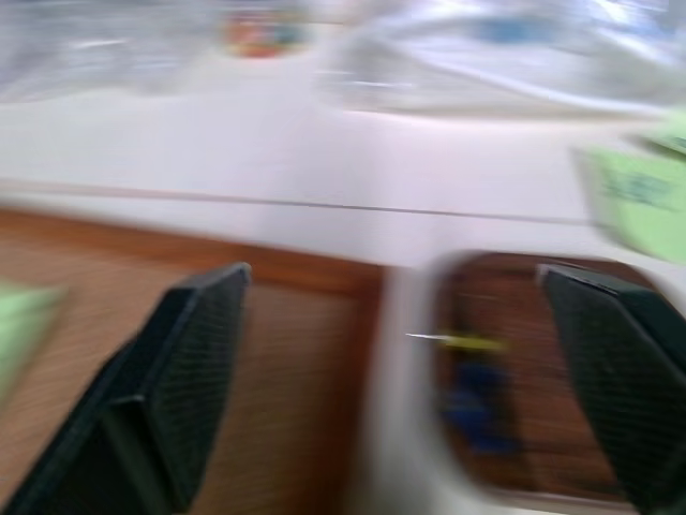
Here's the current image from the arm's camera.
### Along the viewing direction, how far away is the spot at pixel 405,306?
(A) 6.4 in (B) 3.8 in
(A)

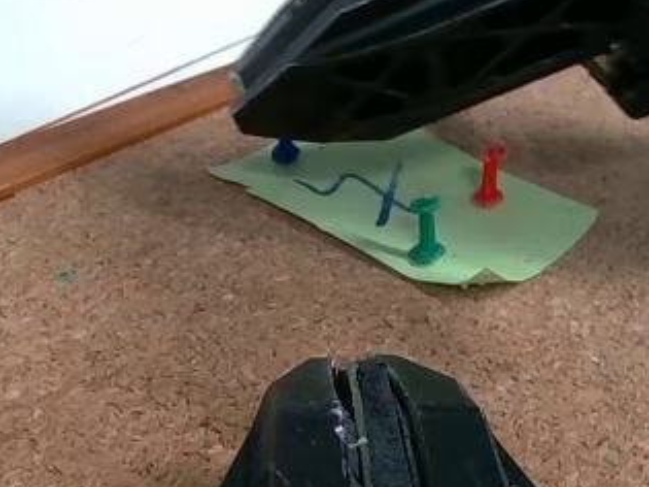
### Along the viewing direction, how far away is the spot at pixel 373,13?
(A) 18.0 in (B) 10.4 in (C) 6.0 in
(C)

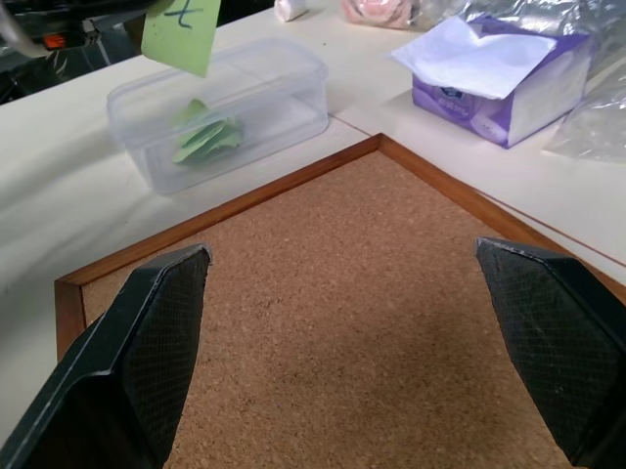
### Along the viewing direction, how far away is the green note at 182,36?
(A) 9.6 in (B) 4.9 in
(A)

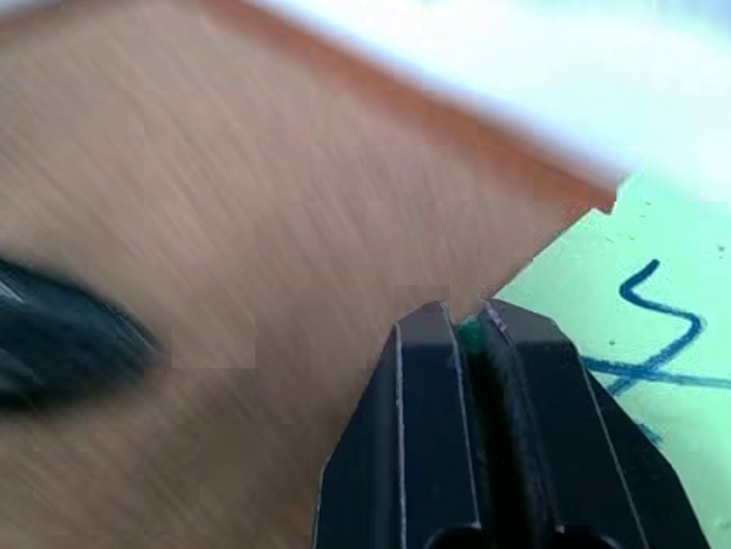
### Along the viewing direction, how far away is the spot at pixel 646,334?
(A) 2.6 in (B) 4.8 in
(B)

